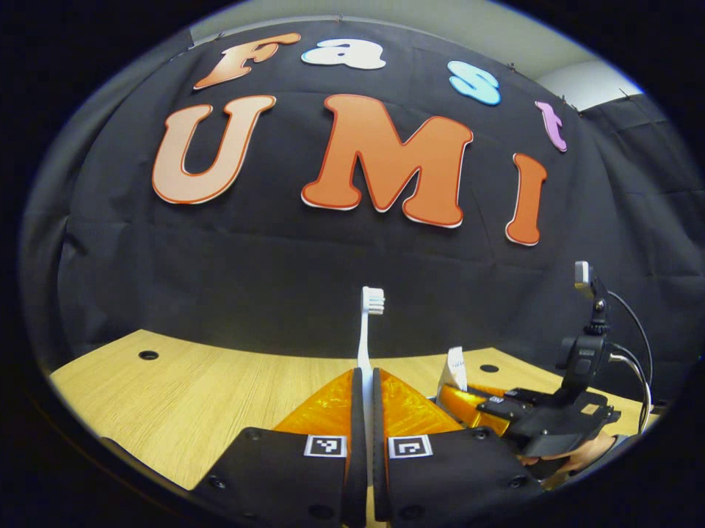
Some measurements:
<question>Please determine how far apart the surface at <380, 121> and the surface at <315, 407> are.
a) 23.2 inches
b) 35.9 inches</question>
<answer>a)</answer>
<question>How big is the depth gap between the surface at <503, 378> and the surface at <315, 407>?
a) 12.0 inches
b) 5.8 inches
c) 25.0 inches
d) 51.9 inches</question>
<answer>a)</answer>
<question>Please tell me the depth of the surface at <257, 314> as seen from the camera.
a) 18.7 inches
b) 11.0 inches</question>
<answer>a)</answer>
<question>For this image, determine the depth of the surface at <175, 292>.
a) 33.8 inches
b) 8.7 inches
c) 17.2 inches</question>
<answer>c)</answer>
<question>i need the depth for the surface at <355, 137>
a) 31.9 inches
b) 9.9 inches
c) 17.8 inches
d) 5.5 inches</question>
<answer>c)</answer>
